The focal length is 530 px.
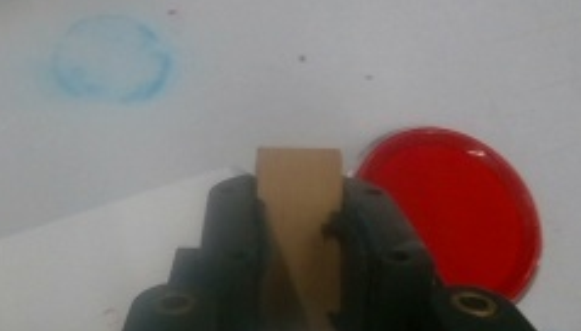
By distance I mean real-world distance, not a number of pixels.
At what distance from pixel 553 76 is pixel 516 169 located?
0.06 m

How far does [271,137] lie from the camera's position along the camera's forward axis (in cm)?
22.1

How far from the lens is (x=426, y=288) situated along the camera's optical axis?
0.248 ft

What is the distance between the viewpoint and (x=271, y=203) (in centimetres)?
9.5

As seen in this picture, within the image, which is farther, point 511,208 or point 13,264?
point 511,208

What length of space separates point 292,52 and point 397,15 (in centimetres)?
5.8

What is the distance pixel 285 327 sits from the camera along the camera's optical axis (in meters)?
0.09

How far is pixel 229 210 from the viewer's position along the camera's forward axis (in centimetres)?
8.9

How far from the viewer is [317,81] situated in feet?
0.78

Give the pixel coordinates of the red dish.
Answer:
(453, 215)

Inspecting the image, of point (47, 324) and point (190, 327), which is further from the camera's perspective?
point (47, 324)

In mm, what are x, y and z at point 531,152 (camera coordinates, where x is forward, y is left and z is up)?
(243, -106, 5)

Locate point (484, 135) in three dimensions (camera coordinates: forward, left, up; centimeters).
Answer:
(24.2, -8.5, 1.3)

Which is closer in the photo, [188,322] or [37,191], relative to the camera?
[188,322]

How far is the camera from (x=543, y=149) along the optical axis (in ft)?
0.80

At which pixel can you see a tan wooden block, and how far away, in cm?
[297,227], 9.4 cm

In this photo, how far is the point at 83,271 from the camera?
18.2 cm

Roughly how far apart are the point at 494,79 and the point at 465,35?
2.6cm

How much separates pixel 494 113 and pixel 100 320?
0.19 meters
